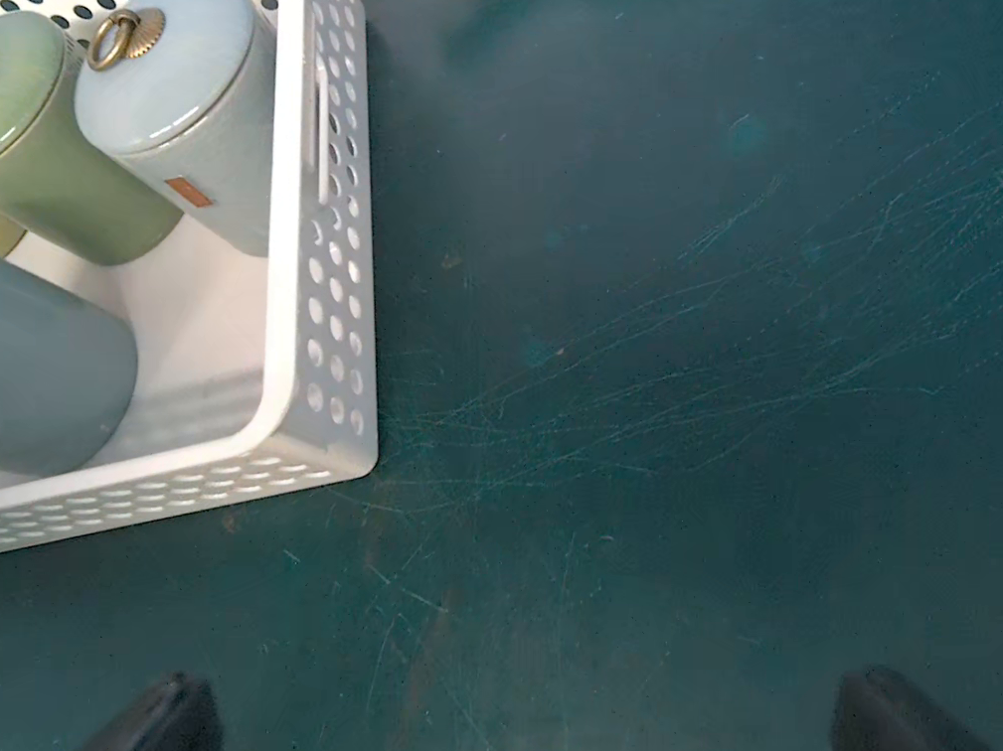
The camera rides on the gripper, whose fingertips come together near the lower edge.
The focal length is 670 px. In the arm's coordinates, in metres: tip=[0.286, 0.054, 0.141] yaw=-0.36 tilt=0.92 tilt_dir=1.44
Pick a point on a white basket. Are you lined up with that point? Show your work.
White basket: pixel (276, 336)
Spot straight below the gripper: (652, 702)
Gap right in the image ≈ -0.099 m
Gap up in the image ≈ 0.095 m
Image right, in the arm's axes = (cos(yaw), sin(yaw)) = (cos(-0.36), sin(-0.36)) = (0.936, -0.352)
Image up, in the arm's axes = (-sin(yaw), cos(yaw)) = (0.352, 0.936)
Move = gap right * image right + gap up * image up = -0.099 * (0.936, -0.352) + 0.095 * (0.352, 0.936) = (-0.059, 0.124) m
Target = tip + move = (0.286, 0.054) + (-0.059, 0.124) = (0.227, 0.178) m
Distance to move = sqrt((-0.059)^2 + 0.124^2) = 0.137 m
Lined up (within 0.02 m)? 0.137 >= 0.02, so no
